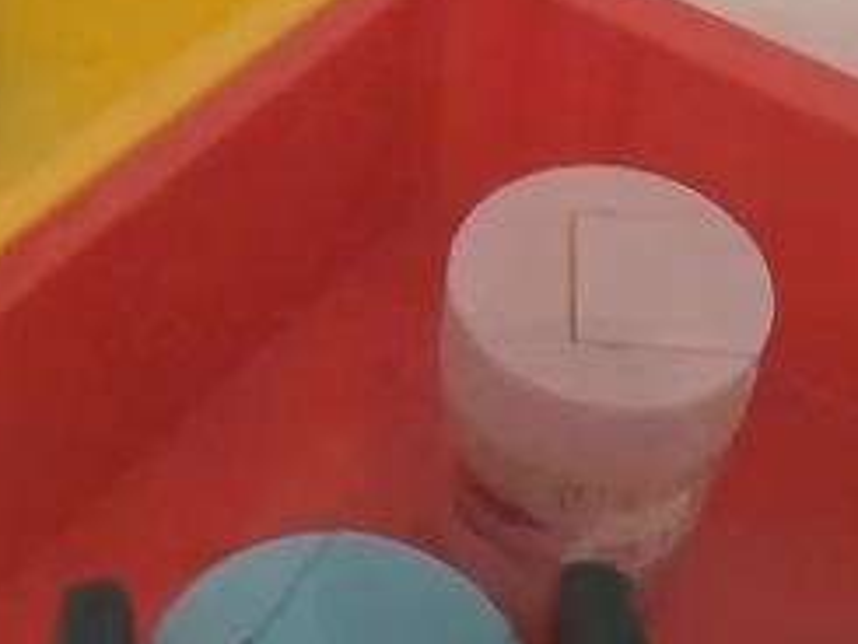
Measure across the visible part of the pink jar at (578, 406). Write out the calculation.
Actual span ≈ 4.2 cm
Edge pixels: (450, 406), (747, 406)
Span in pixels = 747 − 450 = 297 px
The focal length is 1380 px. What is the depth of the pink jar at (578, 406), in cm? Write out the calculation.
Distance = focal length × actual span / span in pixels = 1380 × 4.2 / 297 = 19.5 cm
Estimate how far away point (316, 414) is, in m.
0.281
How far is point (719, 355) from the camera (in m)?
0.185
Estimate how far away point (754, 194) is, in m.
0.264
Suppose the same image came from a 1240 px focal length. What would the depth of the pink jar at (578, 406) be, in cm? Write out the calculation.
Distance = focal length × actual span / span in pixels = 1240 × 4.2 / 297 = 17.5 cm
